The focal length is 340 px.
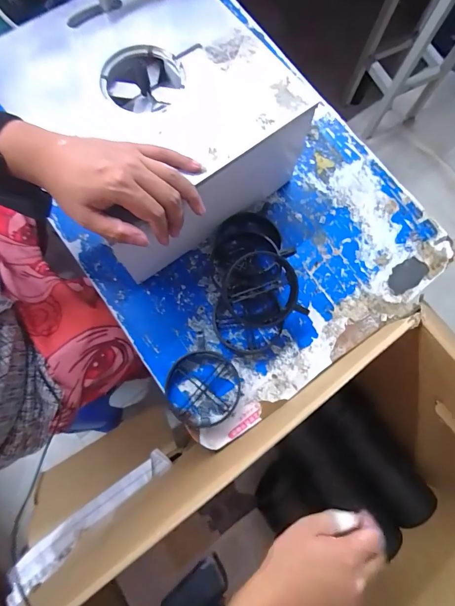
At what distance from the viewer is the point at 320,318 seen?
504mm

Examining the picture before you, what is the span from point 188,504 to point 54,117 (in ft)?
1.533

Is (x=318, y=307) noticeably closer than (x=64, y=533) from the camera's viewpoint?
Yes

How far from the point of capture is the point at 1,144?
1.020ft

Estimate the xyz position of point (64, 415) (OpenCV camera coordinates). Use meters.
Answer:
(-0.242, 0.167, 0.499)

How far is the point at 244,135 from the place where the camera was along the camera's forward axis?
0.387m

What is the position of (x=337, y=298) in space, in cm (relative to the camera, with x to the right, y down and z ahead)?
(16.8, -0.7, 51.5)

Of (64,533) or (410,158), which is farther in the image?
(410,158)

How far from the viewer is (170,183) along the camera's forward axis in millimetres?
347

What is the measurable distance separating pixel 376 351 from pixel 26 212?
447 millimetres

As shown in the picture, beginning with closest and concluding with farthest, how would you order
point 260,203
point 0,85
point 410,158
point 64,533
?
1. point 0,85
2. point 260,203
3. point 64,533
4. point 410,158

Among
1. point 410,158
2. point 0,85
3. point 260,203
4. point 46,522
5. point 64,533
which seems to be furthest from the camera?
point 410,158

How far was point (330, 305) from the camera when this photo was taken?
1.667 feet

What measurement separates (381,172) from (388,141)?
3.429ft

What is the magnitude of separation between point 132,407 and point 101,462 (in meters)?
0.258

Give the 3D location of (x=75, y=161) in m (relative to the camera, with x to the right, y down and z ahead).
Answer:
(-0.141, -0.132, 0.313)

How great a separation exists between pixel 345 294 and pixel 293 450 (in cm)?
39.3

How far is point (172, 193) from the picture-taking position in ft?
1.126

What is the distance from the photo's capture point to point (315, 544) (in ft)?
1.144

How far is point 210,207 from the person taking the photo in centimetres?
45.1

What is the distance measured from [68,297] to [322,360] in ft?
1.345

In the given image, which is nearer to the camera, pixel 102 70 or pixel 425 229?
pixel 102 70

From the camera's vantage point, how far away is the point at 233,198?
0.476m
